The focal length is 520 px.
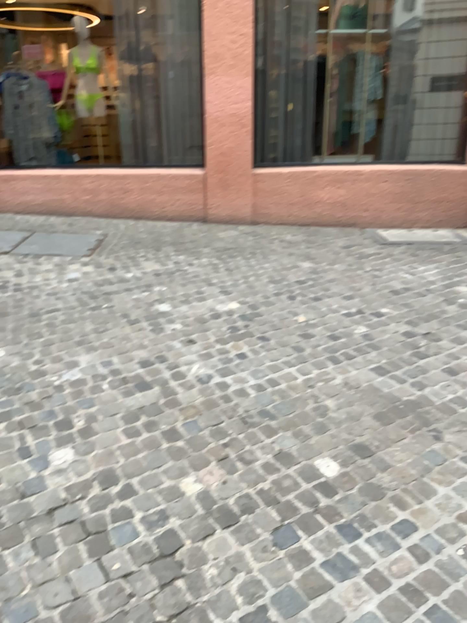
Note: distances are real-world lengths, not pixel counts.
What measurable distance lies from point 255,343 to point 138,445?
107 centimetres

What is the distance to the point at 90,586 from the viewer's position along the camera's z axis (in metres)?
1.64

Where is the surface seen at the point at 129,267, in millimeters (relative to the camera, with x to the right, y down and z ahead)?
(-829, -296, 4176)

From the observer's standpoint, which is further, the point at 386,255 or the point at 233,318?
the point at 386,255

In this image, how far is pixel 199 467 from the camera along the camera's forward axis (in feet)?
7.04

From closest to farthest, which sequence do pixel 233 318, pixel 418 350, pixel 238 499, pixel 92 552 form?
pixel 92 552
pixel 238 499
pixel 418 350
pixel 233 318

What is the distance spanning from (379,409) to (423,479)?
0.47m

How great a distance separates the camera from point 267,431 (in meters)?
2.37

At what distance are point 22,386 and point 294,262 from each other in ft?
8.08

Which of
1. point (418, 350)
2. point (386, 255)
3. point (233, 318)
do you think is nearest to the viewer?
point (418, 350)

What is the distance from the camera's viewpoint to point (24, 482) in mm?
2041

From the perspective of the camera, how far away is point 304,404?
101 inches

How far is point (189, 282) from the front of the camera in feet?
12.8

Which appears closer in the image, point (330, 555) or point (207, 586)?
point (207, 586)

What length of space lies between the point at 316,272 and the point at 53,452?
2.57 metres

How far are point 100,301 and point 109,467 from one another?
163 cm

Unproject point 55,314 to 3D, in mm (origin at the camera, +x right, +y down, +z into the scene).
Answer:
(-1139, 60, 3367)

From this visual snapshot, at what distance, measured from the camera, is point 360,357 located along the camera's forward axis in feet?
9.73

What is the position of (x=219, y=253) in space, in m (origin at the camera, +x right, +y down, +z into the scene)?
(-0.12, -0.45, 4.56)

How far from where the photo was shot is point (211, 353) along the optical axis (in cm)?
298

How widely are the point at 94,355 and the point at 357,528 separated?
168 cm

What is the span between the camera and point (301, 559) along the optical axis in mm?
1753
